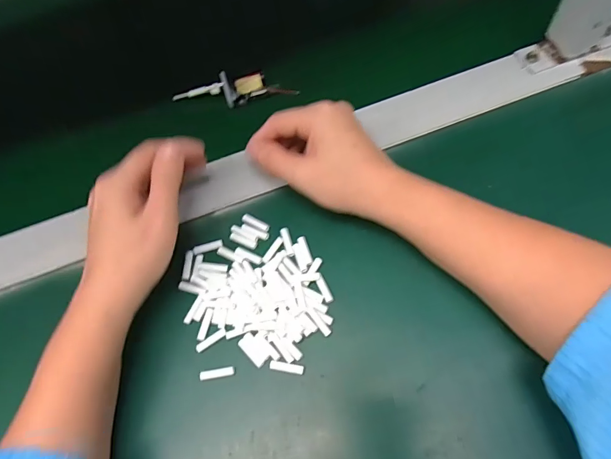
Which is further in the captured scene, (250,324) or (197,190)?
(197,190)

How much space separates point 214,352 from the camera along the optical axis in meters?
0.280

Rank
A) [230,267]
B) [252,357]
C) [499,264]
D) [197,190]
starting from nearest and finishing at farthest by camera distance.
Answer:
[499,264]
[252,357]
[230,267]
[197,190]

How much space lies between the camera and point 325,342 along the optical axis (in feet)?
0.909

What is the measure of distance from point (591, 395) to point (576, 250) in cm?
7.8

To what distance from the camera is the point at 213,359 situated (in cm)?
27.7

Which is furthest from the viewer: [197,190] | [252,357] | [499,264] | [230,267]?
[197,190]

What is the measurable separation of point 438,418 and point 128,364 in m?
0.209

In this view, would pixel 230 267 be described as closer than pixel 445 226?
No

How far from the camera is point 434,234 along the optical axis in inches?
10.37

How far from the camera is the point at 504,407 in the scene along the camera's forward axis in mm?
251

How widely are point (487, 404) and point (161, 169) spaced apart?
257 millimetres

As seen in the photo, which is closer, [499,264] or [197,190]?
[499,264]

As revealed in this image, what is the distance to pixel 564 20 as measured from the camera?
0.345 m

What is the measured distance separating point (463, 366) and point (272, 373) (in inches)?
4.96

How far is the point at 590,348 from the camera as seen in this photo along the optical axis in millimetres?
209

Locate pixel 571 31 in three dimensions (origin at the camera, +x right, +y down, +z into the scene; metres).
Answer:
(0.225, -0.168, 0.347)

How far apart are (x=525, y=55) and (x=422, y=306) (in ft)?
0.836

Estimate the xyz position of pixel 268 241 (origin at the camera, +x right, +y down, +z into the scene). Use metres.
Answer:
(-0.029, 0.009, 0.314)

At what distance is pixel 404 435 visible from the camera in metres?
0.255

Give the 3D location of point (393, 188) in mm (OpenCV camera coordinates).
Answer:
(59, -28, 272)

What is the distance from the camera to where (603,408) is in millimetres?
203

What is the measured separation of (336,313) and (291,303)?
33 millimetres
